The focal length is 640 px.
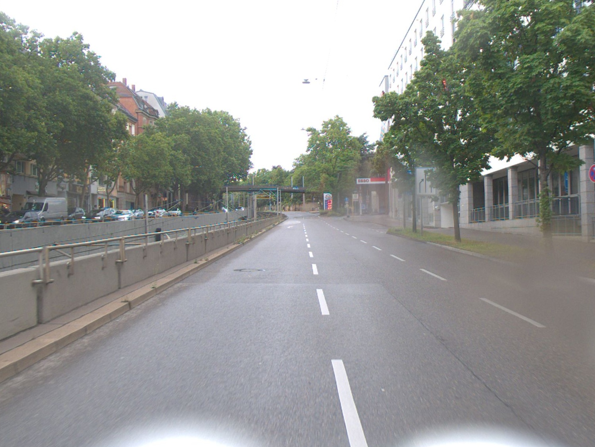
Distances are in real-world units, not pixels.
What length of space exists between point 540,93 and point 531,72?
0.80 m

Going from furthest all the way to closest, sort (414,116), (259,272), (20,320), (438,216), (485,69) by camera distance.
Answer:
(438,216) → (414,116) → (485,69) → (259,272) → (20,320)

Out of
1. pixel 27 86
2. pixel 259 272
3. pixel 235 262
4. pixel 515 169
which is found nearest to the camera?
pixel 259 272

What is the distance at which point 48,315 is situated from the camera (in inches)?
326

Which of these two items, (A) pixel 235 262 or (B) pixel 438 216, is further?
(B) pixel 438 216

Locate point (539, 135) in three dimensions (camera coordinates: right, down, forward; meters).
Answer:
(6.95, -2.42, 17.95)

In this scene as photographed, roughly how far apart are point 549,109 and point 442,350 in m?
12.0

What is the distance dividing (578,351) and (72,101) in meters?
60.5

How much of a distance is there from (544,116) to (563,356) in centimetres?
1190

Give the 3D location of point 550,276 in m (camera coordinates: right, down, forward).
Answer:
(6.28, 1.25, 15.56)

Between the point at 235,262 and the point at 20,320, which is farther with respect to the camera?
the point at 235,262

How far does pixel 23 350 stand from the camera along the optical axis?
21.9 feet

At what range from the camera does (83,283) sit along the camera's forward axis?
9.60 meters

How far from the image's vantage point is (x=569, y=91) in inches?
647

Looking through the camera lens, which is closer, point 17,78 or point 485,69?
point 485,69

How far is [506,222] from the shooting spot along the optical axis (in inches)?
1530

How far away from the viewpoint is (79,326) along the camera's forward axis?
8.03 m

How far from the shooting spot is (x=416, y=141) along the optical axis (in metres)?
33.0

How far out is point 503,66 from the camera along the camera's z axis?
701 inches

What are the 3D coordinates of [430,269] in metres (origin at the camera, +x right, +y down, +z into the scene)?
(3.70, 1.21, 17.61)

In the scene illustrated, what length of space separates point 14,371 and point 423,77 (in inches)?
1003

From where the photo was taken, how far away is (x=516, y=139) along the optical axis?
19.3 m

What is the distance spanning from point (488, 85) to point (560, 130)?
8.20ft
